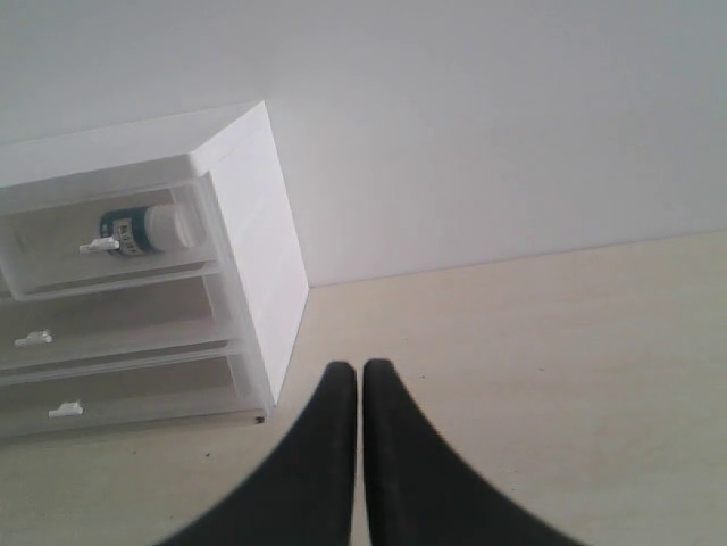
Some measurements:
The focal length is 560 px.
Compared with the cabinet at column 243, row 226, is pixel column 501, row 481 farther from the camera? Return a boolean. false
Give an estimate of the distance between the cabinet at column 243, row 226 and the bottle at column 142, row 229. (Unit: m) The vector from the cabinet at column 243, row 226 to the bottle at column 142, row 229 has a length of 0.082 m.
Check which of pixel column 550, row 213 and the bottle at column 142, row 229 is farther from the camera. Seen from the camera, of pixel column 550, row 213 and the bottle at column 142, row 229 the further one is pixel column 550, row 213.
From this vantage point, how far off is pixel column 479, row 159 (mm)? In this image, the depth of pixel column 479, row 159 is roughly 623 mm.
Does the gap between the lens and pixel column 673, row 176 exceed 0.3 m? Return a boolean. true
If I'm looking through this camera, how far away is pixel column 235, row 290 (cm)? Pixel column 235, row 290 has a depth from the camera of 45.1 cm.
